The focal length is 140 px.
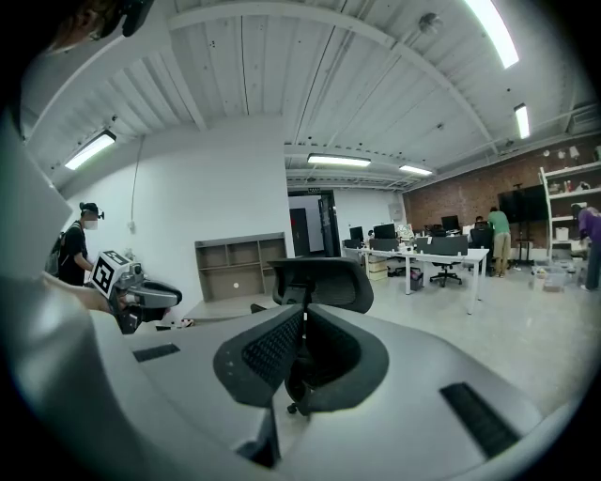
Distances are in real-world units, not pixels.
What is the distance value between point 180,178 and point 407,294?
3.858m

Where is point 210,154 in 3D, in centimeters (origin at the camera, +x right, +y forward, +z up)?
(-108.2, 135.1, 96.9)

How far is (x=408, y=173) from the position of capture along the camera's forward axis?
11.871 feet

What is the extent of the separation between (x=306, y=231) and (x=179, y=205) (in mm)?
3626

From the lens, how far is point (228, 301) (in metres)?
1.241

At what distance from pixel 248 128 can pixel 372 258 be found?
355.7 cm

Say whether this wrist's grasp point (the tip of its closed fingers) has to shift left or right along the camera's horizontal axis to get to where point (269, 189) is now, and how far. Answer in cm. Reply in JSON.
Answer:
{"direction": "left", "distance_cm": 35.6}

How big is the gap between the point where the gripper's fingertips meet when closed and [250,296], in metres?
1.464

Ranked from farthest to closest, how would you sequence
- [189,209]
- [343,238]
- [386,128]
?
[343,238] → [386,128] → [189,209]

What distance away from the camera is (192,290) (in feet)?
4.128

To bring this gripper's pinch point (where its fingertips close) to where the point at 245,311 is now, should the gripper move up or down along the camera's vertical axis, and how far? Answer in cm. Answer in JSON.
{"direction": "down", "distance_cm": 55.5}

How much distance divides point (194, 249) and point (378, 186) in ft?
17.143

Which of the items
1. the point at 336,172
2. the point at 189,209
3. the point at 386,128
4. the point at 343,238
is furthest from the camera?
the point at 343,238

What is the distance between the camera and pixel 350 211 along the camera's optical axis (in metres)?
4.496

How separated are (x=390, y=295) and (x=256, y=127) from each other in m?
3.413

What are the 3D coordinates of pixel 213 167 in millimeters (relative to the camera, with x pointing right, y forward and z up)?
(-1016, 1359, 789)

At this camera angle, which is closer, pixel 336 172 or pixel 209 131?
pixel 209 131

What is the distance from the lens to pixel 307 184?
3932 millimetres

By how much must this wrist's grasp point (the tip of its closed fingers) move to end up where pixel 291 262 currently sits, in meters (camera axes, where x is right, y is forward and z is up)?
(-0.025, 0.278, -0.017)

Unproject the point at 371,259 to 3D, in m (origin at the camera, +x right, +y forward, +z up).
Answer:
(1.697, 3.304, -0.564)

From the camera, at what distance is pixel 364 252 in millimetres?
3448

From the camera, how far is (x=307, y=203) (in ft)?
15.062

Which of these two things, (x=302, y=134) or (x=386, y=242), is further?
(x=386, y=242)

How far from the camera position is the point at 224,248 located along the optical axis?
134.4 cm

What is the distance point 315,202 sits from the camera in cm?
463.8

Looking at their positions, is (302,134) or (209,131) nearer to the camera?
(209,131)

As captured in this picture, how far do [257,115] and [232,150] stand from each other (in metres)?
0.653
